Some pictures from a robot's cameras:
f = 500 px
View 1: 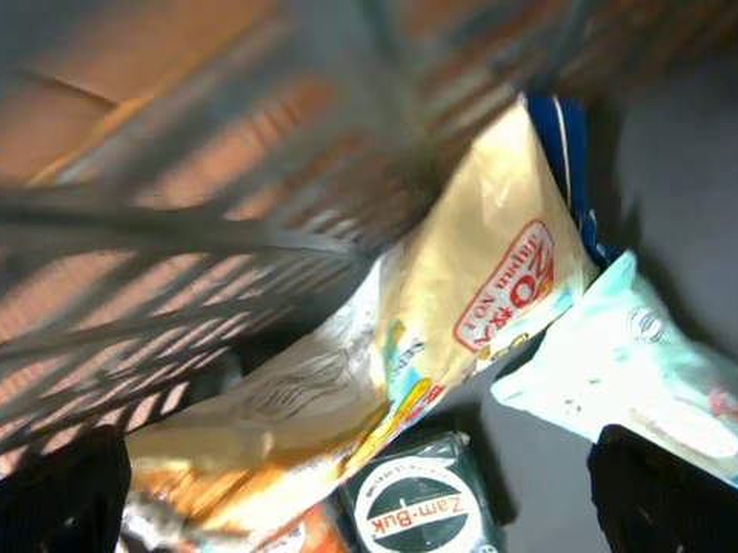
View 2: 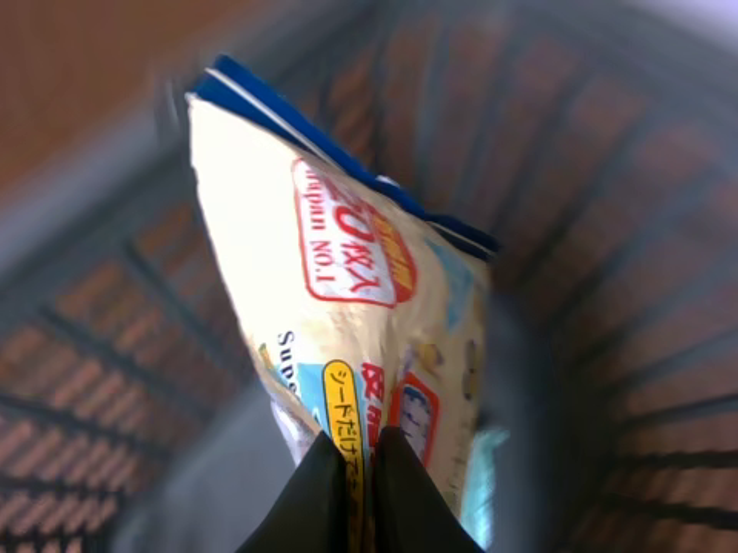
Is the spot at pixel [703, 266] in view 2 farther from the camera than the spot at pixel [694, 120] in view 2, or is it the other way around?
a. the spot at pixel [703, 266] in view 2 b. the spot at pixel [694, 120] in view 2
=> a.
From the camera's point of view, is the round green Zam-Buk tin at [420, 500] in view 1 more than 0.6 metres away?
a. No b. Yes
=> a.
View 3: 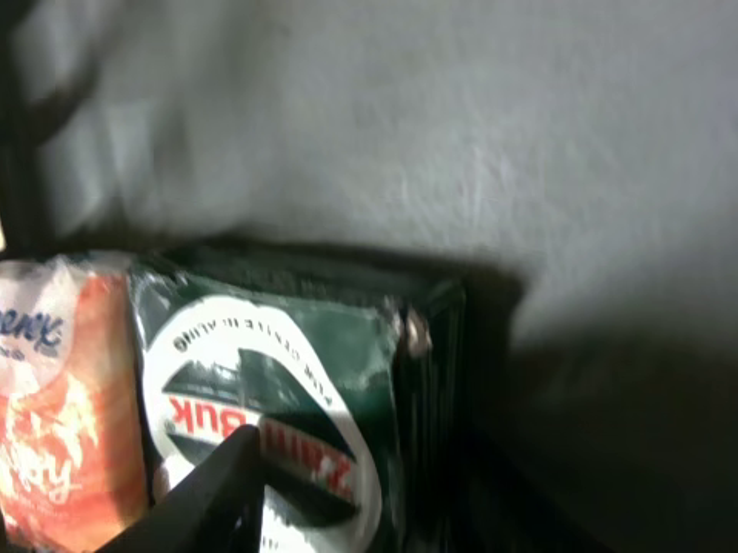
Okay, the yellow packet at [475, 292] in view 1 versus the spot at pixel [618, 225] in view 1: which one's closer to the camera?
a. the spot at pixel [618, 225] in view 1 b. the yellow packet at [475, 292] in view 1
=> b.
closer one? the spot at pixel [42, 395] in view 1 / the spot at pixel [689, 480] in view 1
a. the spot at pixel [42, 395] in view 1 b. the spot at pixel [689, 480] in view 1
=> b.
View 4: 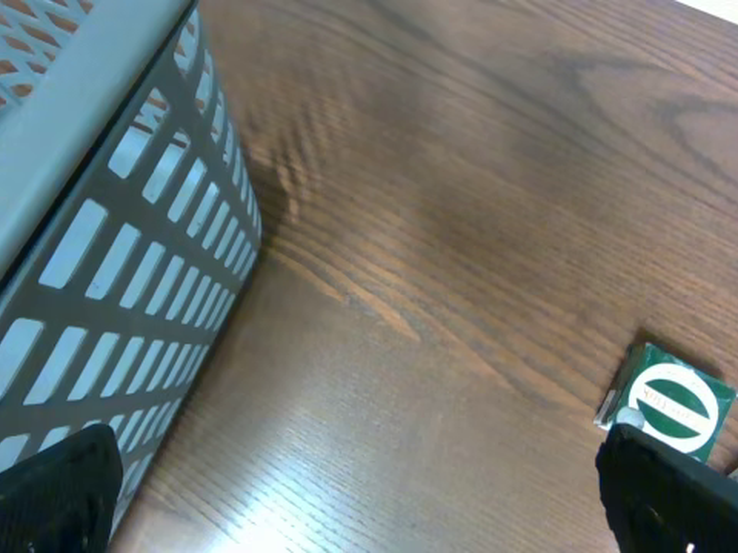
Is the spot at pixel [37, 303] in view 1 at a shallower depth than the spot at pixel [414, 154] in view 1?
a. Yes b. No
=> a.
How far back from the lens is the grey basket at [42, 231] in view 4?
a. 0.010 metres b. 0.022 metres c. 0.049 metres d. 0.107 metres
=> d.
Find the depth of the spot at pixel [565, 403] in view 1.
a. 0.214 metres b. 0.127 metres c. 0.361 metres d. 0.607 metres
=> a.
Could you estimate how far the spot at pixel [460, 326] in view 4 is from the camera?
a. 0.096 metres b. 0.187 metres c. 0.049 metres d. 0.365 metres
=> d.
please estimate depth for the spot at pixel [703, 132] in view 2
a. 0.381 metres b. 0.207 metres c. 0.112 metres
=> b.
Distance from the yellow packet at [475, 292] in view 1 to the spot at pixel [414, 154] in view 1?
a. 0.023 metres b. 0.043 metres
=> b.
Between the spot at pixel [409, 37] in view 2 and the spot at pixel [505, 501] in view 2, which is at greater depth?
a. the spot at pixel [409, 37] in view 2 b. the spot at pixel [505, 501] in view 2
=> b.
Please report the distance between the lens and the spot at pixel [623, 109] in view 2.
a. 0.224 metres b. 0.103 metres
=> a.
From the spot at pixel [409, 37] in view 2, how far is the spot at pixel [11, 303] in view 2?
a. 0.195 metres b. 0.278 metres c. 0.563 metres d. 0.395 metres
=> a.
